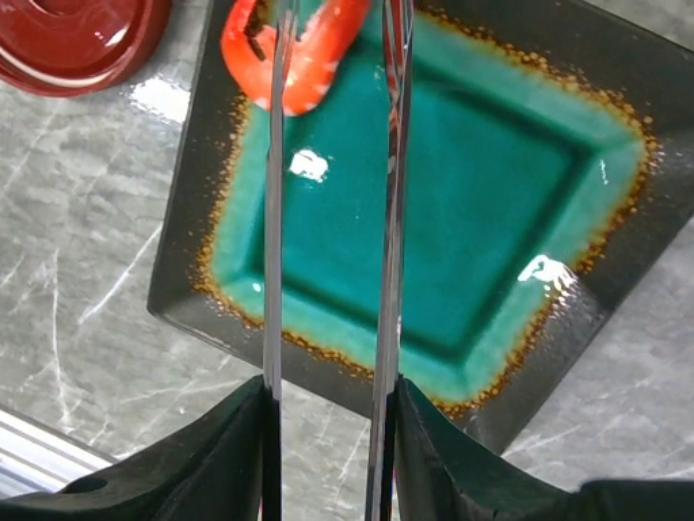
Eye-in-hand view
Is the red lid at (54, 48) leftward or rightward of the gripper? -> left
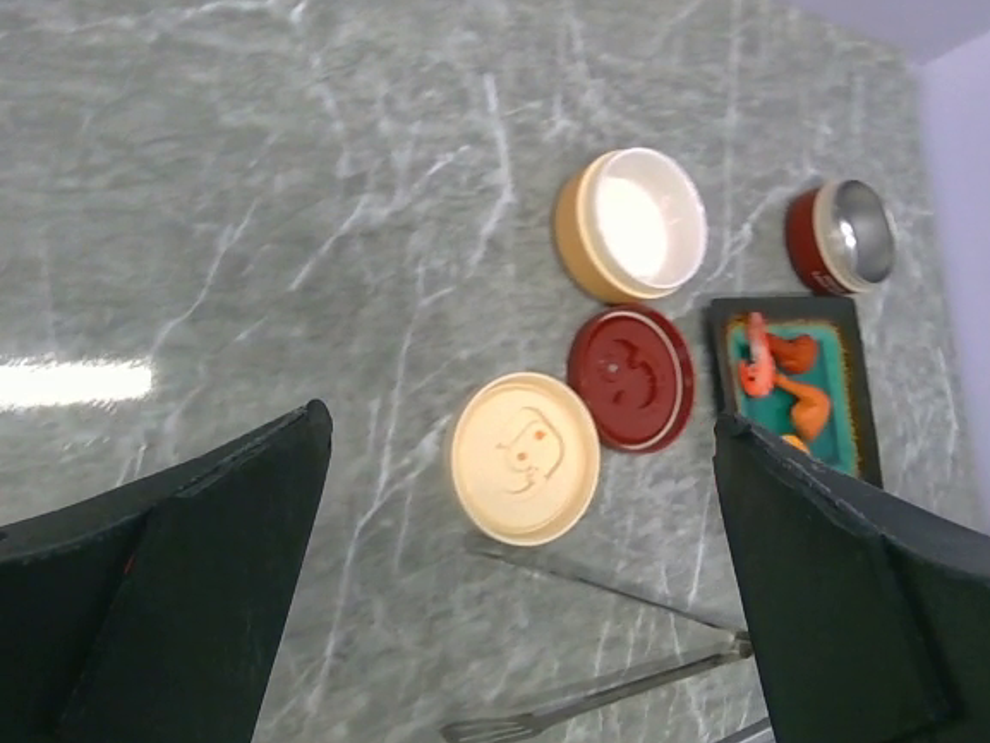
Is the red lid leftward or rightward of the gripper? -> right
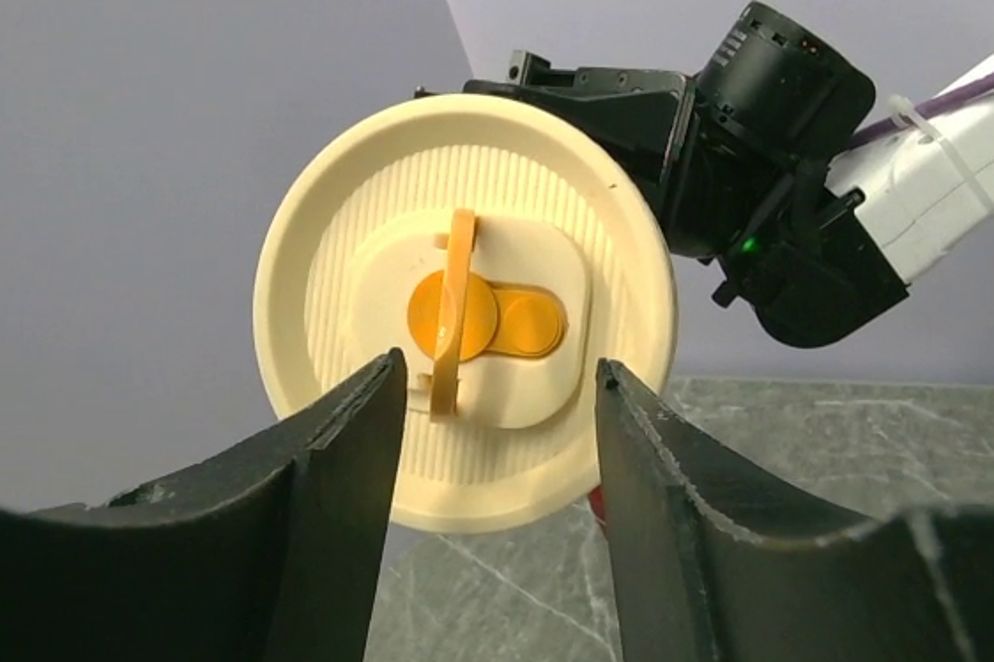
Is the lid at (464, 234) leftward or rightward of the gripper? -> left
